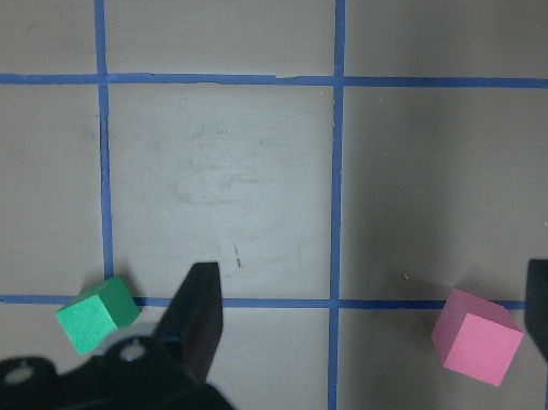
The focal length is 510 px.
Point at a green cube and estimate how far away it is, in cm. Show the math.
Location: (104, 309)
Edges: (83, 291), (110, 332)
Span in pixels = √((110 - 83)² + (332 - 291)²) = 49 px
Real span ≈ 4.9 cm
Depth = focal length · real span / span in pixels = 510 · 4.9 / 49 = 51.0 cm
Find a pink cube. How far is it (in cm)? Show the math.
Location: (475, 334)
Edges: (437, 321), (514, 354)
Span in pixels = √((514 - 437)² + (354 - 321)²) = 84 px
Real span ≈ 8.1 cm
Depth = focal length · real span / span in pixels = 510 · 8.1 / 84 = 49.2 cm
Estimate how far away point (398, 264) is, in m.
0.534
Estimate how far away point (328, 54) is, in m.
0.507
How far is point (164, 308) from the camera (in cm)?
53.9
